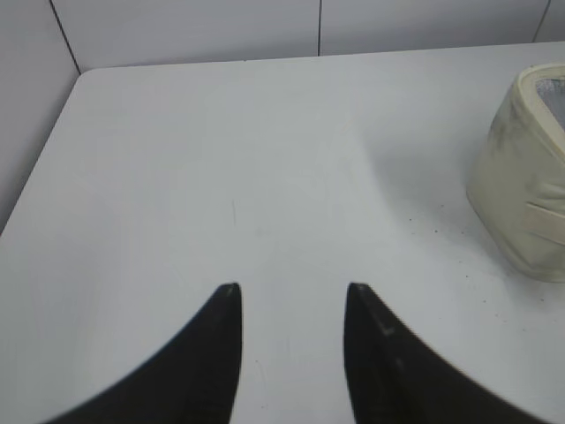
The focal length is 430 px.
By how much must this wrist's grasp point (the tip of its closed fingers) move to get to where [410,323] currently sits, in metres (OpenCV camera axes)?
(0.110, 0.076, 0.265)

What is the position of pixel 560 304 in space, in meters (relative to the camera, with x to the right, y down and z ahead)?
(0.250, 0.096, 0.395)

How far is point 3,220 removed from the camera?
51.0 centimetres

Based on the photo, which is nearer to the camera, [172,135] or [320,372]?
[320,372]

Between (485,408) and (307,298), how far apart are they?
34.5cm

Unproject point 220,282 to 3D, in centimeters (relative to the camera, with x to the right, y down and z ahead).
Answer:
(-6.0, 8.2, 41.9)

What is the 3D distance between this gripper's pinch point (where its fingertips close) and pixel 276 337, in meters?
0.27

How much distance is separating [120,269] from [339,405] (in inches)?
9.55

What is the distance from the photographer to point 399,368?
77 mm

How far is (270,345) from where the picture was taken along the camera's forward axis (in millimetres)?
374

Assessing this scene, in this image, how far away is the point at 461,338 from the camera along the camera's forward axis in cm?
37.4

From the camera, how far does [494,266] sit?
16.74 inches

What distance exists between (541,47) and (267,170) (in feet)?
1.72

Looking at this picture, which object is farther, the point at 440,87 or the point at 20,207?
the point at 440,87

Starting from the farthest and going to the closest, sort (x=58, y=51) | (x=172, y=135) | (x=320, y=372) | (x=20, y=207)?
(x=58, y=51) > (x=172, y=135) > (x=20, y=207) > (x=320, y=372)

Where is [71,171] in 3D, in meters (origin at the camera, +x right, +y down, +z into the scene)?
(-0.259, -0.032, 0.536)

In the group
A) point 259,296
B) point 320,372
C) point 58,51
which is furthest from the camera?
point 58,51

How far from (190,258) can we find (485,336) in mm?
281

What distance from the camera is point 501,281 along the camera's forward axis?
1.356 feet

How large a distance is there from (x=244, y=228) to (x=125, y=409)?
1.320ft

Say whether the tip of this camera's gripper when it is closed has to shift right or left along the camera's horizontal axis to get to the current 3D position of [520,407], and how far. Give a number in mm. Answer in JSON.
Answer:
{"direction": "right", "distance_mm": 179}

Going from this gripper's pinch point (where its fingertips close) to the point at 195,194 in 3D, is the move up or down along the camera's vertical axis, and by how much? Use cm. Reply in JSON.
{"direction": "up", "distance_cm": 3.9}

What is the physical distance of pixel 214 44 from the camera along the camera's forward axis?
0.72 metres

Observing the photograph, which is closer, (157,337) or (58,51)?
(157,337)

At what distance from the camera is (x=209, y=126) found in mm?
592

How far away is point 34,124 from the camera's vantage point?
0.58 m

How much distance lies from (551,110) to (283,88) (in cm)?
37.2
